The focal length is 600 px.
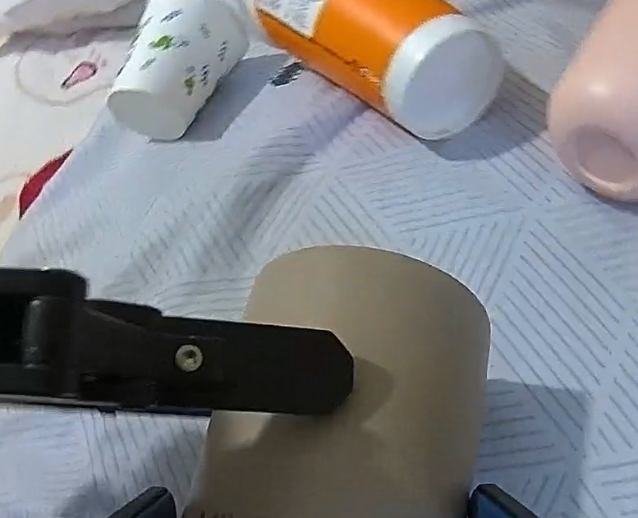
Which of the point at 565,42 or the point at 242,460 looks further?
the point at 565,42

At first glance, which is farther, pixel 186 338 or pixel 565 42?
pixel 565 42

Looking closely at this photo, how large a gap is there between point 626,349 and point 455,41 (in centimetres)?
14.1

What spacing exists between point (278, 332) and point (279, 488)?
3.0 cm

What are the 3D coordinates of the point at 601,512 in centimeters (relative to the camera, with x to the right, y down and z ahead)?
(8.7, 7.5, 16.2)

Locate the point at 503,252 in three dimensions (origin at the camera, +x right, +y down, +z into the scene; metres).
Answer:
(0.072, -0.004, 0.233)

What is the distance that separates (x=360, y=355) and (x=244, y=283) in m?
0.151

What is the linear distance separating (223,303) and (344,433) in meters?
0.157

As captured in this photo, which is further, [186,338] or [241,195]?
[241,195]

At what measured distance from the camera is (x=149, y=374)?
0.334 feet

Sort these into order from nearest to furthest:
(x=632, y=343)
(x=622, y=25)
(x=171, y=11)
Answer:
(x=632, y=343)
(x=622, y=25)
(x=171, y=11)

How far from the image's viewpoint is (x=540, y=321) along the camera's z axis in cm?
21.0

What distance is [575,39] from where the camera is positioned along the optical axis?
29.7 cm

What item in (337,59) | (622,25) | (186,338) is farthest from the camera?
(337,59)

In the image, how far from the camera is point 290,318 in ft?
0.431

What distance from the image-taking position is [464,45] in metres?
0.247

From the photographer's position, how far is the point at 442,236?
0.814 ft

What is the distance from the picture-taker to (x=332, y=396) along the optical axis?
11.4 centimetres

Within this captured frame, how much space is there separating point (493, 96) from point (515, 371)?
0.140 meters

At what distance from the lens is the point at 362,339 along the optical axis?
12.5 cm

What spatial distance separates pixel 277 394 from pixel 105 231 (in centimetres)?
25.5

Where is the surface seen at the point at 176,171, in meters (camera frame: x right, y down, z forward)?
(-0.081, -0.052, 0.344)

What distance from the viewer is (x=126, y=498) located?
219mm
